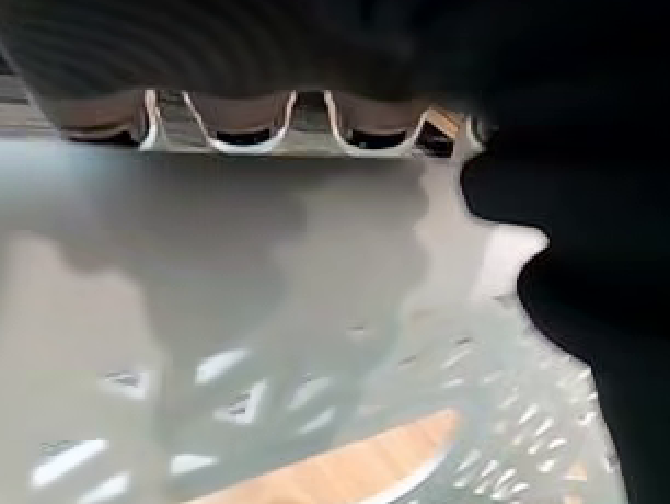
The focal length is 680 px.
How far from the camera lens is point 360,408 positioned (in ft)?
0.407

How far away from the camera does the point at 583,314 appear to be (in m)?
0.065

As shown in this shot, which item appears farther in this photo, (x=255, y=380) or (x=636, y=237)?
(x=255, y=380)

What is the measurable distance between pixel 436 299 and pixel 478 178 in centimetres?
5.6

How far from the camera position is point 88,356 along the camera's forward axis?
3.87 inches

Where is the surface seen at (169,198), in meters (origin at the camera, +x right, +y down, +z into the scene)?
(-0.024, -0.007, 0.102)

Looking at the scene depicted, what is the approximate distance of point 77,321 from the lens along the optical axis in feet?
0.320

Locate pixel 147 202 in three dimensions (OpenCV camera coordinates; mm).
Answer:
(-27, -7, 101)

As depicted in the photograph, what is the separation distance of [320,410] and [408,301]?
25mm

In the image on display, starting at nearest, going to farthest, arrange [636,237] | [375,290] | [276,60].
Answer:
[636,237], [276,60], [375,290]

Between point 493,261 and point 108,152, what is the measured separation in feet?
0.230

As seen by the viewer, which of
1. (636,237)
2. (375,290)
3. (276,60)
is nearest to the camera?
(636,237)

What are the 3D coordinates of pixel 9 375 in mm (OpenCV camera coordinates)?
(-46, 17, 94)

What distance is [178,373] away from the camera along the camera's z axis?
10.4cm

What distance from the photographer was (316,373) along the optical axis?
11.6cm

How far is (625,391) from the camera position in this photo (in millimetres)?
66

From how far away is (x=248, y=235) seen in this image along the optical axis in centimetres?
10.6

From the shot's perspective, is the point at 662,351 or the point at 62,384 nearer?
the point at 662,351

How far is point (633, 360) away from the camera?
6.3 centimetres
